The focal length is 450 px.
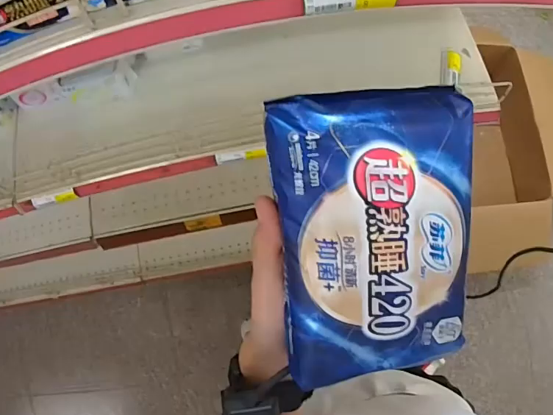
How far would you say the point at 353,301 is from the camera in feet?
0.69

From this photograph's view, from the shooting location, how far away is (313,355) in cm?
22.5

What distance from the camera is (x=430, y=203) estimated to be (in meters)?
0.20

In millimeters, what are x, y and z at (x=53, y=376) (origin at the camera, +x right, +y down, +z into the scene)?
(-782, 566, 1341)

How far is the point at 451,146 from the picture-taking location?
0.19 m

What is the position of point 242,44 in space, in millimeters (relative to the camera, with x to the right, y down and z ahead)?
(-55, -251, 663)

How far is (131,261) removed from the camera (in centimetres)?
124.6

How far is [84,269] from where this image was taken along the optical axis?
4.017 feet

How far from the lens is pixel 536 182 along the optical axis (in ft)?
4.15

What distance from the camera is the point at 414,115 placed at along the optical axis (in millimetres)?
188

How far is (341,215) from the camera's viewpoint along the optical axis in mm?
194
